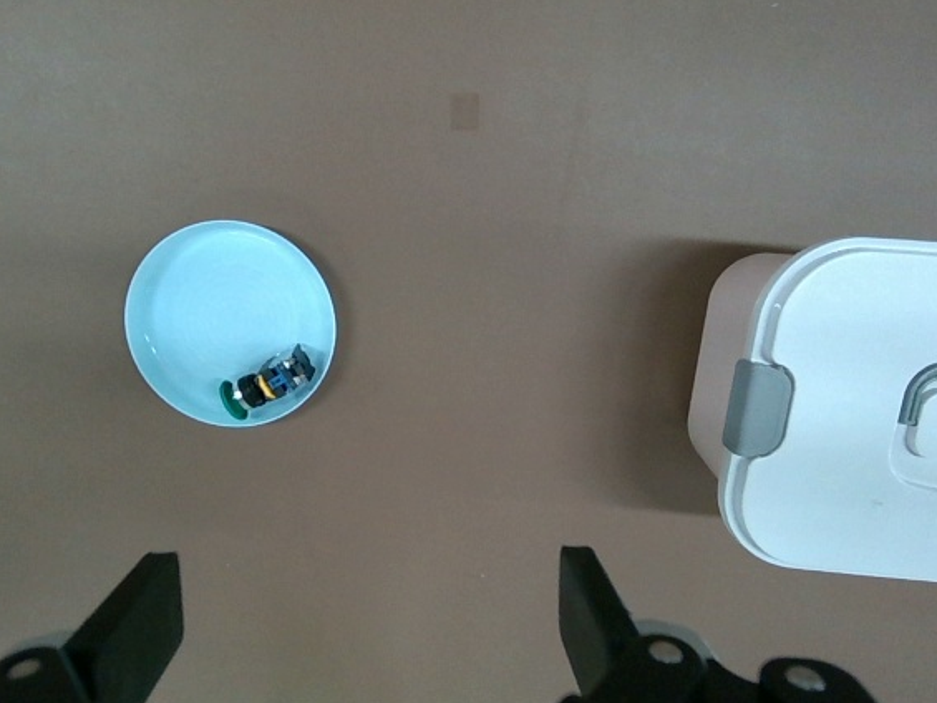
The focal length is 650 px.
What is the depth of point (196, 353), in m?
0.579
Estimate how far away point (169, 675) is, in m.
0.650
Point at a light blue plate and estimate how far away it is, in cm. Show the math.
Location: (223, 295)
Edges: (155, 247), (306, 399)
Apparent span = √((306 - 155)² + (399 - 247)²) = 214 px
True span ≈ 18.4 cm
Depth = focal length · true span / apparent span = 650 · 18.4 / 214 = 55.9 cm
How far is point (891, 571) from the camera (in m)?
0.452
